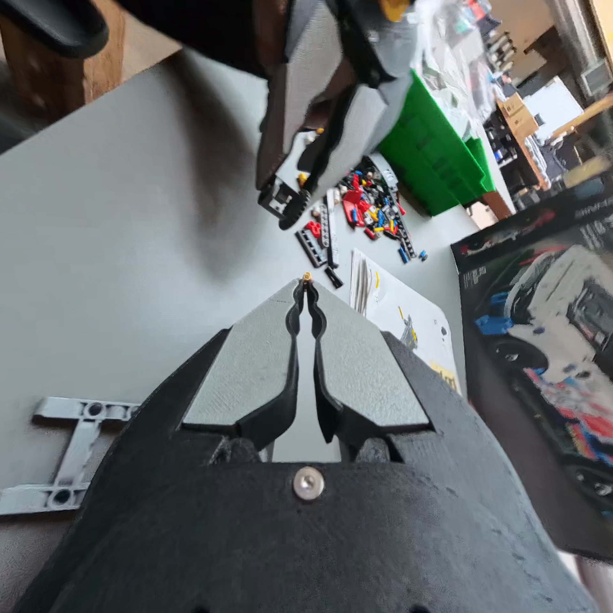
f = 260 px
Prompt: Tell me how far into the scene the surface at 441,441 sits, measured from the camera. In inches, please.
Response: approx. 2.4 in

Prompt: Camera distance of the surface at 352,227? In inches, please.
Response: approx. 12.4 in

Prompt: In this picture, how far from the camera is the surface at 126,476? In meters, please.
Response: approx. 0.054 m

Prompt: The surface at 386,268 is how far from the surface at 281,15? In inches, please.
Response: approx. 9.8 in

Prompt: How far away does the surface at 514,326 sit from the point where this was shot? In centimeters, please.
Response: approx. 36.2 cm

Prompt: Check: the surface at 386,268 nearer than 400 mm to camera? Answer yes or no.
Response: yes

